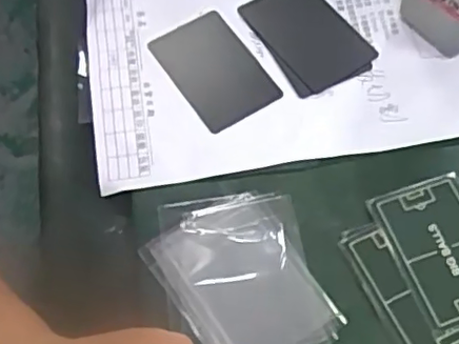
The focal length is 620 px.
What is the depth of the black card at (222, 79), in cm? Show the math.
Edge pixels: (180, 26), (248, 116)
Physical size ≈ 7.5 cm
Apparent size = √((248 - 180)² + (116 - 26)²) = 113 px
Distance from the camera = focal length · physical size / apparent size = 620 · 7.5 / 113 = 41.2 cm
